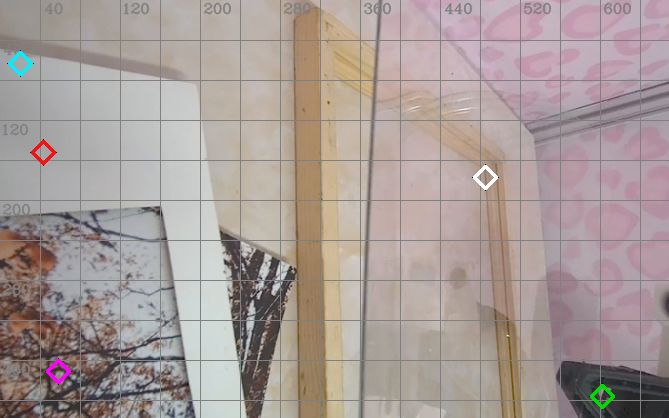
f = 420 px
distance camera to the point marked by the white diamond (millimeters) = 501
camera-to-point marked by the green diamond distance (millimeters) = 282
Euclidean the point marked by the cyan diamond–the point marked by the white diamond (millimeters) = 451
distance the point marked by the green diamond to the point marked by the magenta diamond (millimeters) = 326
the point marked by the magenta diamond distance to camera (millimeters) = 144
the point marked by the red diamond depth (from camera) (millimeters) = 153
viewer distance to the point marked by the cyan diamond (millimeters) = 155
